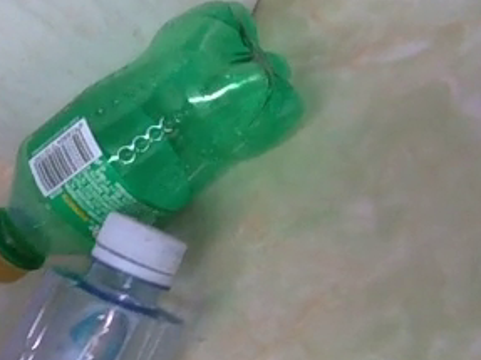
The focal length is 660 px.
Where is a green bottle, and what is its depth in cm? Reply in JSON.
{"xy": [155, 136], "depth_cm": 23.8}
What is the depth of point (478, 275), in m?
0.220
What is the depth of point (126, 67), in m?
0.261
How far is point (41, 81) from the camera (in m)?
0.256
